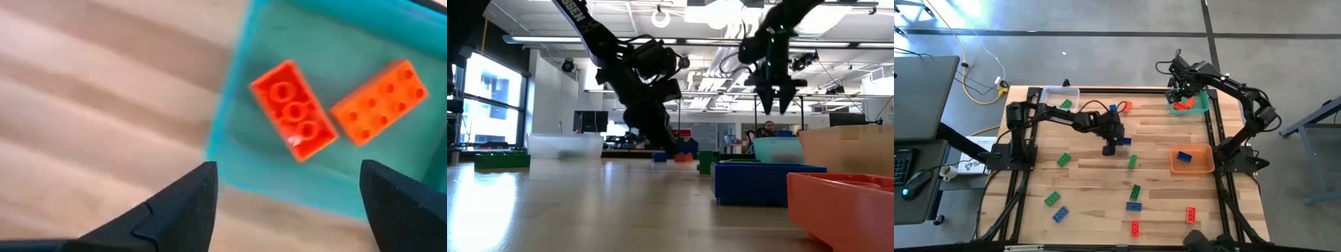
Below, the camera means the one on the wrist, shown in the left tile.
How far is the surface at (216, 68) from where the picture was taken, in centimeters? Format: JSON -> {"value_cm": 23.3}
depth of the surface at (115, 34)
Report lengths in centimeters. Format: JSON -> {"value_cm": 23.2}
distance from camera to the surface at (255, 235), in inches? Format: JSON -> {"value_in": 10.2}
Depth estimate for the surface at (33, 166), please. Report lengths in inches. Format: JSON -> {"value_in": 9.8}
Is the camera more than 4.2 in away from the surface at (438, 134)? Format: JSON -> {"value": true}
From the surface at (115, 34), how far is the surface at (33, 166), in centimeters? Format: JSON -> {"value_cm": 11.4}
